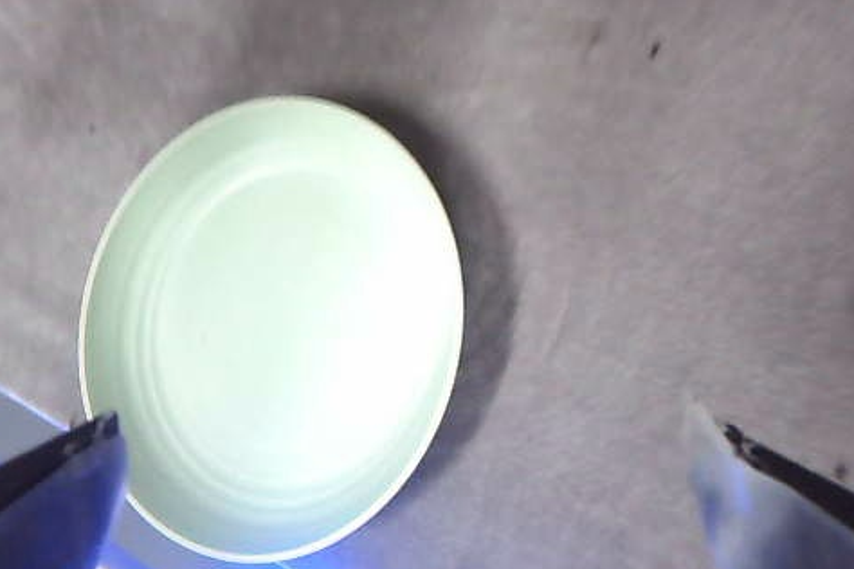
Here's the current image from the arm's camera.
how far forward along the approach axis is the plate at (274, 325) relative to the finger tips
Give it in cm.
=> 21.7 cm.
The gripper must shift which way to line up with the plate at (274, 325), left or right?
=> Left.
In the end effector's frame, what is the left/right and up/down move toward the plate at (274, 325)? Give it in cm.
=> Left: 6.1 cm, then down: 7.9 cm.
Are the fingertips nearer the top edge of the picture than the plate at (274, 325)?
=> No.
